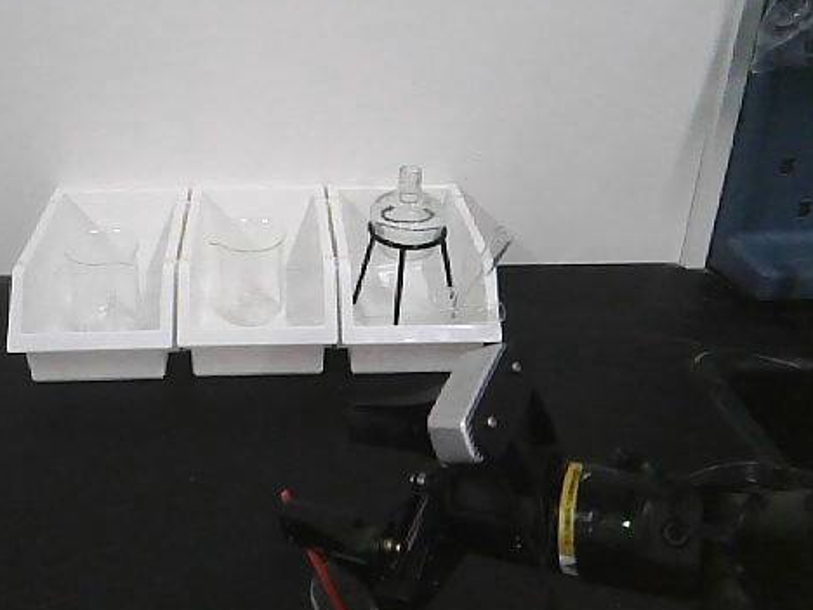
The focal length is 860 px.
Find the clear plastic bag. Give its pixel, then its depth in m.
(810, 21), 0.851 m
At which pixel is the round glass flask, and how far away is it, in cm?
(410, 214), 89.4 cm
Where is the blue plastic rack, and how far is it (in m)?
(784, 230), 1.020 m
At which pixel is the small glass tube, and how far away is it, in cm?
(489, 266), 83.7 cm
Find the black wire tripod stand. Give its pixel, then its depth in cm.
(400, 265), 101.8 cm
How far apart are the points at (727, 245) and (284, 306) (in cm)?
52.8
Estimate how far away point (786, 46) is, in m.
0.860
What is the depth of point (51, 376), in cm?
84.4
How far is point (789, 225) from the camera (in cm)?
102.0
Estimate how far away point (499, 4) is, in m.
0.925
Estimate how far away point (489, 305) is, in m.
0.834
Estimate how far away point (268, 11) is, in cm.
92.1
